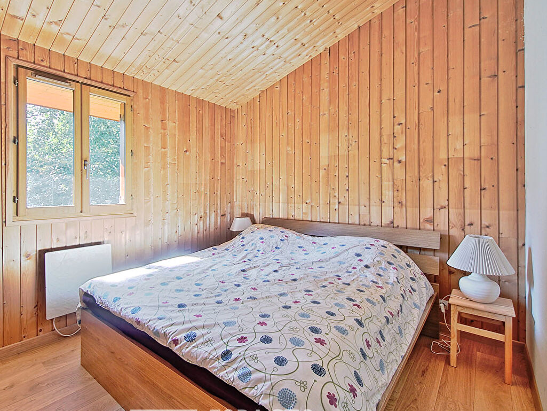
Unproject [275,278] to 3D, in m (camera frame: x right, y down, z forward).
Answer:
(-0.02, 0.51, 2.11)

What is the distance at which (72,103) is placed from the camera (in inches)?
89.8

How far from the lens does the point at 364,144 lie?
9.95 ft

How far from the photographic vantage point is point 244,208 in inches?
155

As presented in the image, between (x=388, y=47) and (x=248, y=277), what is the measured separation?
2532mm

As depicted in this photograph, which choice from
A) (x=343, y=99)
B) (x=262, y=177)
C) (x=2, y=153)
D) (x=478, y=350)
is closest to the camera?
(x=2, y=153)

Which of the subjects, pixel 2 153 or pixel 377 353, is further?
pixel 2 153

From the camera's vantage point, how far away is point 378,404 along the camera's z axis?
51.7 inches

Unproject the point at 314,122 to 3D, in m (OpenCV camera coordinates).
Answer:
(0.41, -0.95, 3.32)

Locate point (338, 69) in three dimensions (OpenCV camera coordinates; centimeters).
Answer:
(65, -147, 314)

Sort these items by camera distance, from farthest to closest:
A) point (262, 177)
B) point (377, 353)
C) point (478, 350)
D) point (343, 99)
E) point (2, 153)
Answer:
point (262, 177), point (343, 99), point (478, 350), point (2, 153), point (377, 353)

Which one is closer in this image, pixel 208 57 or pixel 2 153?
pixel 2 153

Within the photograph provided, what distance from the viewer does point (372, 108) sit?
298 cm

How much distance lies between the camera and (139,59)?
2.49m

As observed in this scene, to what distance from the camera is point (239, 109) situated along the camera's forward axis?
12.8 ft

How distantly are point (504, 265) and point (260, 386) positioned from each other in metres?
1.95

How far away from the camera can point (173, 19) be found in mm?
2173

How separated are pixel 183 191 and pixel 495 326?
122 inches

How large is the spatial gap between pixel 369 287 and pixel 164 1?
2.49m

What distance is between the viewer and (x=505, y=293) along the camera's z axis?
2556mm

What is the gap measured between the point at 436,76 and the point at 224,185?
2.55 meters

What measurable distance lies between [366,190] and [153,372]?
96.2 inches

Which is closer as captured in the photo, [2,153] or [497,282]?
[2,153]
